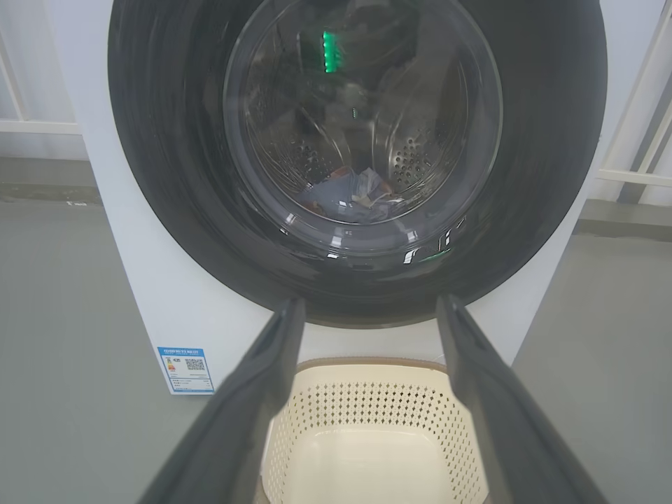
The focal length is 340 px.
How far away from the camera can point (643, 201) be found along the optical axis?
142.9 centimetres

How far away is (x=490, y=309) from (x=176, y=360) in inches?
20.09

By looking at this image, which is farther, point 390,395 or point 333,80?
point 390,395

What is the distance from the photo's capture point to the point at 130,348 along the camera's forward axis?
0.738m

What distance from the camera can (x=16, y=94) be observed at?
3.779ft

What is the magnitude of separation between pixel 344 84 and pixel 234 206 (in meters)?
0.183

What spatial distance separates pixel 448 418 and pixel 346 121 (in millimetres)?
473

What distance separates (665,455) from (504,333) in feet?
1.294

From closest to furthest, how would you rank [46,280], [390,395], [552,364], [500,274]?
1. [500,274]
2. [390,395]
3. [552,364]
4. [46,280]

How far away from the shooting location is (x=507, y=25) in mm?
307

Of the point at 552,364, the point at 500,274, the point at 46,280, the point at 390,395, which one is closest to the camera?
the point at 500,274

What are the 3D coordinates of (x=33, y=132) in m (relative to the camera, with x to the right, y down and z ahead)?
(-0.996, -0.394, 1.234)

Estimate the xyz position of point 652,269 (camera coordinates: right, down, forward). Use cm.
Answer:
(116.1, 5.9, 108.6)

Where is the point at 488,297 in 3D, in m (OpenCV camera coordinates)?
(0.237, 0.072, 0.500)

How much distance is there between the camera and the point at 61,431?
0.580 m

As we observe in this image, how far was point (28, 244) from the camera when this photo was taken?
1063 mm

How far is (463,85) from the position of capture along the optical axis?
0.352 m

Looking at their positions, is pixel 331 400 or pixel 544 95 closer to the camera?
pixel 544 95

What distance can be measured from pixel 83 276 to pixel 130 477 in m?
0.610

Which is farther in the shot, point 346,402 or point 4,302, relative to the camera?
point 4,302

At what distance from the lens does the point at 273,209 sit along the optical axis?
1.476ft

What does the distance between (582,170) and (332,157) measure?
285 millimetres

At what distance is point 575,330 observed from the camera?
80.2cm
